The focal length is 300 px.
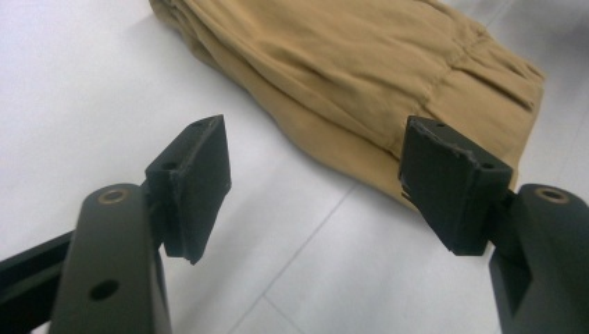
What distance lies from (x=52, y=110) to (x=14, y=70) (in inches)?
1.27

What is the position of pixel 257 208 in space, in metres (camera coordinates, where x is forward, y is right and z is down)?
(0.144, -0.018, 0.019)

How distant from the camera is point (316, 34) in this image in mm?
158

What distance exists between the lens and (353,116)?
0.503 ft

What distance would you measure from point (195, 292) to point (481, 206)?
0.109 meters

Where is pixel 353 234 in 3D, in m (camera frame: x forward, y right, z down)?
(0.147, 0.029, 0.033)

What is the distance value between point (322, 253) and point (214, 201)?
0.210 feet

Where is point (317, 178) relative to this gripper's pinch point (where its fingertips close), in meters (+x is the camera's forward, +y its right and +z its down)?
(0.049, 0.007, 0.011)

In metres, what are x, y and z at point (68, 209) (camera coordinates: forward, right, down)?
(0.129, -0.098, 0.018)

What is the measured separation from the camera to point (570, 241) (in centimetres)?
5.9

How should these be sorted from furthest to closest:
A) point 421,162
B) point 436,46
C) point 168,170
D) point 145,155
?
point 436,46, point 145,155, point 421,162, point 168,170

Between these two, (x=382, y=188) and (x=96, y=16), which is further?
(x=96, y=16)

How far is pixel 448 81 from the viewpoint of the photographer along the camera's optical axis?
160mm

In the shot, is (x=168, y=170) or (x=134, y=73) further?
(x=134, y=73)

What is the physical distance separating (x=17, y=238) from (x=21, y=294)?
85 millimetres

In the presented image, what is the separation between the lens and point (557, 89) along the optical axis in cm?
22.1

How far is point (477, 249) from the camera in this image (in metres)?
0.084

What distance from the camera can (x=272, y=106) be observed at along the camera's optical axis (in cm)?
16.2

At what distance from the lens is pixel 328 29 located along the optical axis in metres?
0.159

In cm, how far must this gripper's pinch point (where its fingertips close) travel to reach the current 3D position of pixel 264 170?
5.0

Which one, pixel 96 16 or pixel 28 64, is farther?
pixel 96 16

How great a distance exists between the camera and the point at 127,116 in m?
0.153

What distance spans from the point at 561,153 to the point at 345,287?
175 mm

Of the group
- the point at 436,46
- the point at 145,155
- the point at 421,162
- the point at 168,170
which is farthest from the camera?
the point at 436,46

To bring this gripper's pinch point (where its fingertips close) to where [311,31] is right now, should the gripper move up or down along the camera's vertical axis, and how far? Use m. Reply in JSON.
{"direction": "up", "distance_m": 0.067}

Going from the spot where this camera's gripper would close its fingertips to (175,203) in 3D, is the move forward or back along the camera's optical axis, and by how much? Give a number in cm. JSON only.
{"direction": "back", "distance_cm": 3.1}
